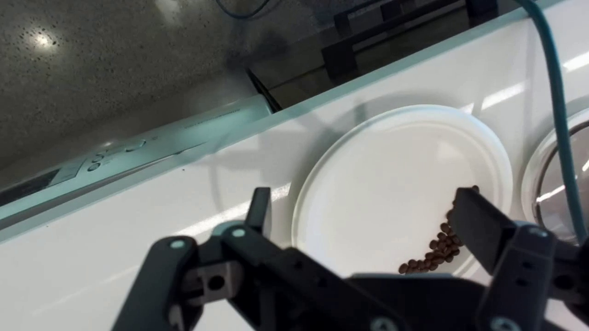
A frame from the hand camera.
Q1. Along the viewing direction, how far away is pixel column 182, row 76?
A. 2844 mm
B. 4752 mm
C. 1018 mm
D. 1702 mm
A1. C. 1018 mm

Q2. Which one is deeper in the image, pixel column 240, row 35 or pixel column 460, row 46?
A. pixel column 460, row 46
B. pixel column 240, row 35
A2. B. pixel column 240, row 35

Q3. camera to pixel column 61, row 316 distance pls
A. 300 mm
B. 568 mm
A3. A. 300 mm

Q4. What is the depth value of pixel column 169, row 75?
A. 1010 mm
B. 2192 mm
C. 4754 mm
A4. A. 1010 mm

